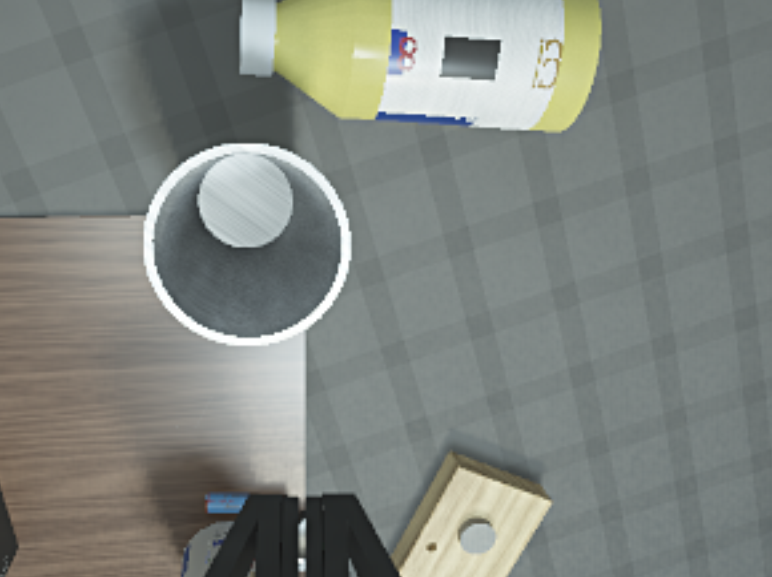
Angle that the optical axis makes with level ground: 71 deg
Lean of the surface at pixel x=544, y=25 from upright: 68 deg
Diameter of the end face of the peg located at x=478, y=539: 2.0 cm
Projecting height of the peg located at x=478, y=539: 0.6 cm
